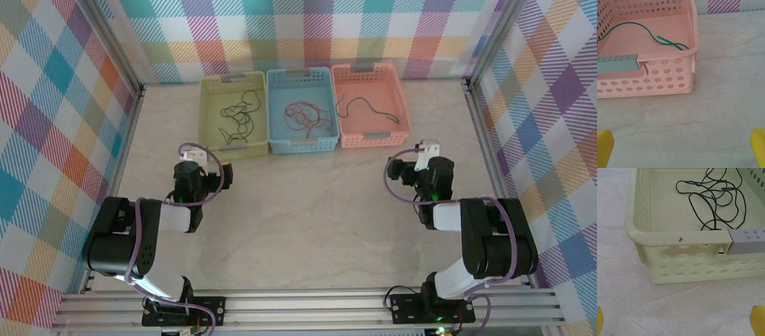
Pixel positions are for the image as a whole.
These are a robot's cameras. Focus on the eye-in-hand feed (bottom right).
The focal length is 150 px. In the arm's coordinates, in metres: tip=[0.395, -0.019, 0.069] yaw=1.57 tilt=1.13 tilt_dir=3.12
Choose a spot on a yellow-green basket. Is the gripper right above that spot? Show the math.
Yellow-green basket: at (669, 237)
Spot straight below the gripper: (673, 332)
Offset right in the image ≈ -0.006 m
Offset up in the image ≈ 0.035 m
Image right, in the arm's axes = (cos(yaw), sin(yaw)) = (cos(1.57), sin(1.57)) = (0.001, 1.000)
Image up, in the arm's axes = (-sin(yaw), cos(yaw)) = (-1.000, 0.001)
Move = offset right × image right + offset up × image up = -0.006 × (0.001, 1.000) + 0.035 × (-1.000, 0.001) = (-0.035, -0.006) m
Target = tip + move = (0.395, -0.019) + (-0.035, -0.006) = (0.360, -0.025) m
Length of the move = √((-0.035)² + (-0.006)²) = 0.036 m
Lined up (within 0.02 m)? 0.036 ≥ 0.02, so no
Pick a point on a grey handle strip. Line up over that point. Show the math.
Grey handle strip: at (762, 241)
Spot straight below the gripper: (673, 332)
Offset right in the image ≈ 0.051 m
Offset up in the image ≈ 0.034 m
Image right, in the arm's axes = (cos(yaw), sin(yaw)) = (cos(1.57), sin(1.57)) = (0.001, 1.000)
Image up, in the arm's axes = (-sin(yaw), cos(yaw)) = (-1.000, 0.001)
Move = offset right × image right + offset up × image up = 0.051 × (0.001, 1.000) + 0.034 × (-1.000, 0.001) = (-0.034, 0.051) m
Target = tip + move = (0.395, -0.019) + (-0.034, 0.051) = (0.361, 0.032) m
Length of the move = √((-0.034)² + 0.051²) = 0.061 m
Lined up already (within 0.02 m)? 0.061 ≥ 0.02, so no
